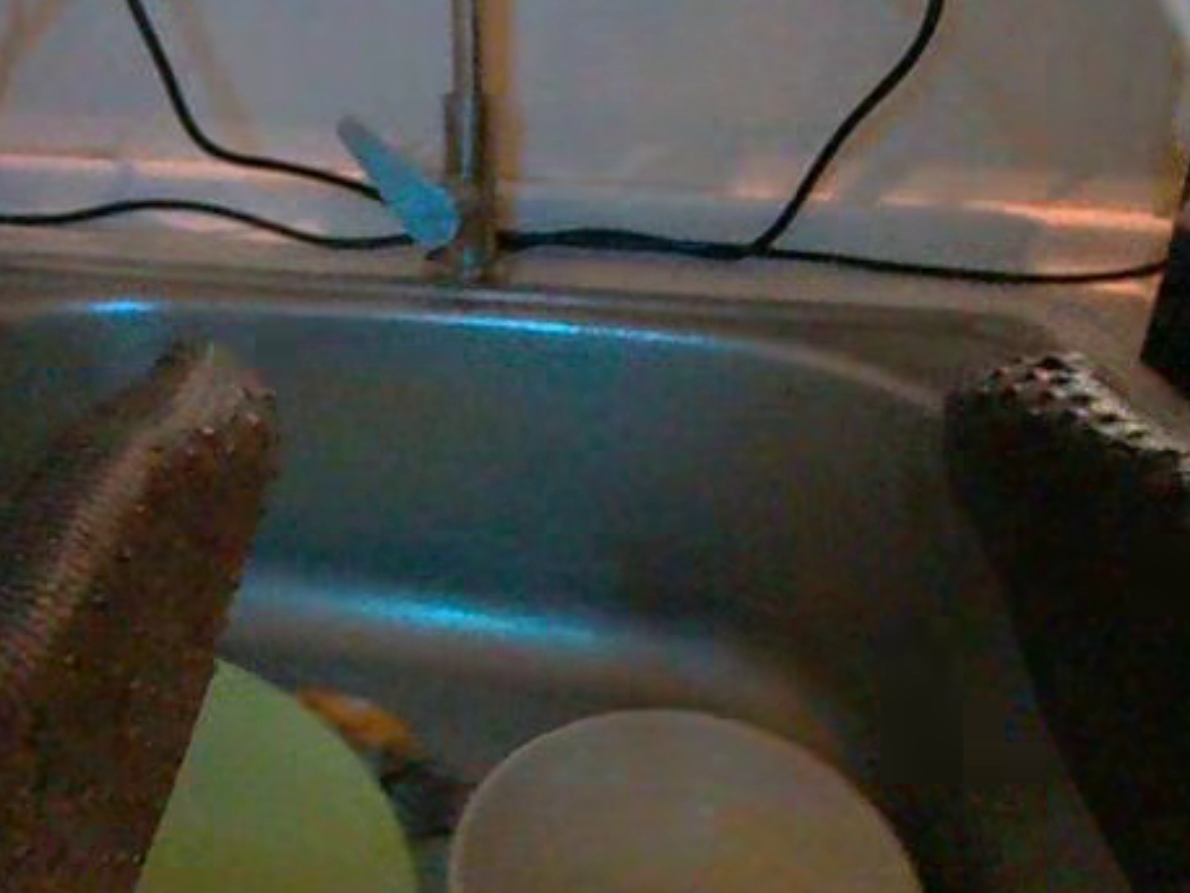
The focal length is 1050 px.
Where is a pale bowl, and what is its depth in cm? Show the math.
Position in the image: (686, 842)
Opposite edges: (456, 830), (891, 830)
Span in the image = 891 − 456 = 435 px
Actual span ≈ 16.2 cm
Distance from the camera = focal length × actual span ÷ span in the image = 1050 × 16.2 ÷ 435 = 39.1 cm
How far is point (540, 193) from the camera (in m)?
0.55
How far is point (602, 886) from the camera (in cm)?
37.9
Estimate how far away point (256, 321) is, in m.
0.49
